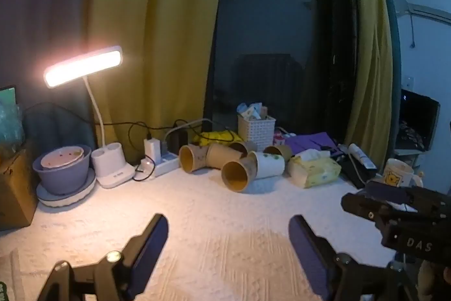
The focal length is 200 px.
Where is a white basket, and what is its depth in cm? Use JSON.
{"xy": [259, 132], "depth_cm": 60.8}
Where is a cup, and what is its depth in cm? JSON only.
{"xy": [270, 164], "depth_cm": 47.6}
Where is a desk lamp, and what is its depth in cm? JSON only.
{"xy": [112, 168], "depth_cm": 45.5}
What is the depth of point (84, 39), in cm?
28.9
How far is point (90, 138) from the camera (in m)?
0.425
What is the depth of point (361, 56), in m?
0.783
